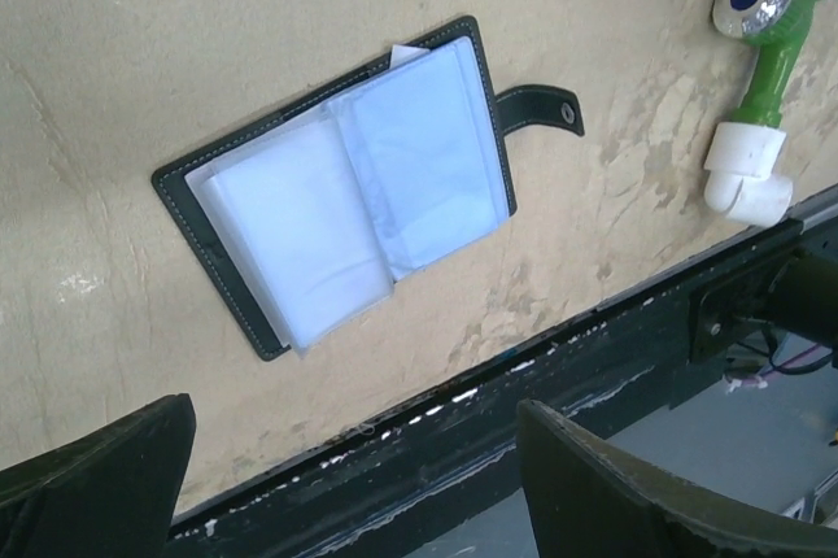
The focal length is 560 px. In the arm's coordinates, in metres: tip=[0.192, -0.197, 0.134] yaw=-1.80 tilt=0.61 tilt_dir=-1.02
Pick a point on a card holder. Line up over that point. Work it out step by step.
Card holder: pixel (245, 171)
Spot straight below the gripper: (243, 271)
Offset right in the picture ≈ 0.004 m
Offset up in the picture ≈ 0.043 m
Picture right, in the arm's axes = (cos(yaw), sin(yaw)) = (cos(-1.80), sin(-1.80)) = (-0.227, -0.974)
Picture up, in the arm's axes = (-sin(yaw), cos(yaw)) = (0.974, -0.227)
Move = offset right × picture right + offset up × picture up = 0.004 × (-0.227, -0.974) + 0.043 × (0.974, -0.227) = (0.041, -0.014) m
Target = tip + move = (0.192, -0.197) + (0.041, -0.014) = (0.233, -0.211) m
Distance to move = √(0.041² + (-0.014)²) = 0.043 m
Lined up before moving (within 0.02 m)? 0.043 ≥ 0.02, so no
